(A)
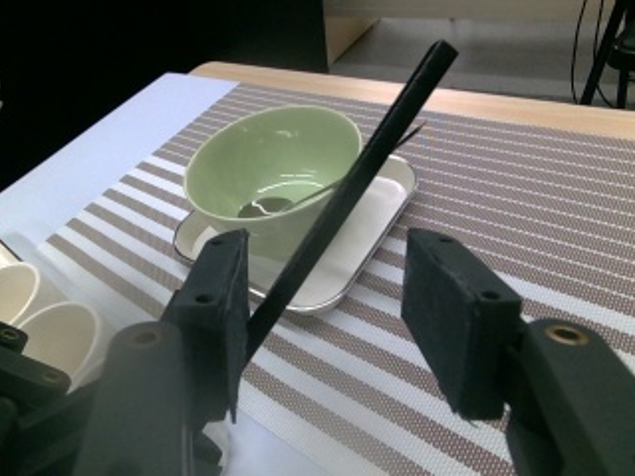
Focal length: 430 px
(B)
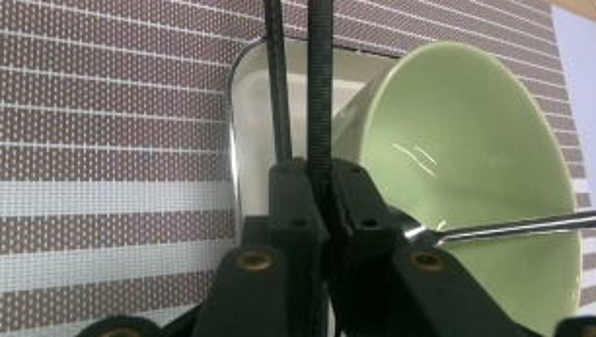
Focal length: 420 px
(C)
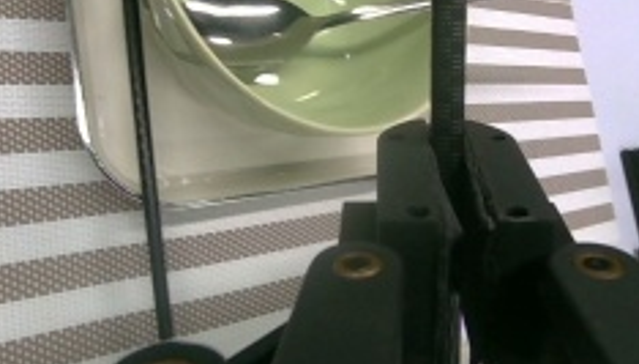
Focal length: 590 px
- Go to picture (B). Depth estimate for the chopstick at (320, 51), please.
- It's about 9.2cm away.
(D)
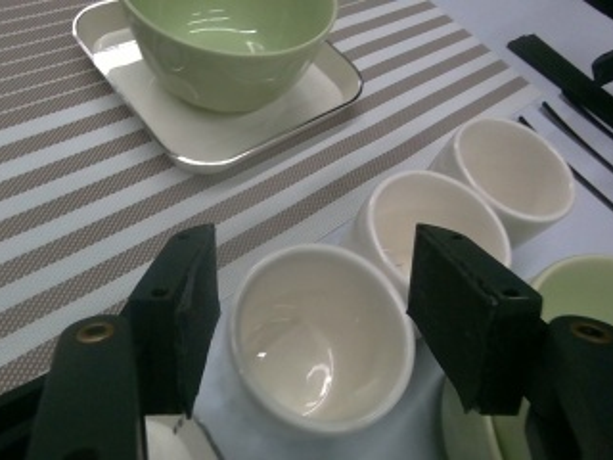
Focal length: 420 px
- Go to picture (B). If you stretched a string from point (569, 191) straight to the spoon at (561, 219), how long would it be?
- It comes to 1.3cm.
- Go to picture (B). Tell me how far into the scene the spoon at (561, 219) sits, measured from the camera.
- It's roughly 17.9cm from the lens.
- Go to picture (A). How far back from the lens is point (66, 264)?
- Roughly 35.7cm.
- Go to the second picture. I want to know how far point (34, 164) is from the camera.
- The depth is 13.1cm.
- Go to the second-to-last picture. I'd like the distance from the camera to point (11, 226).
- Close to 19.5cm.
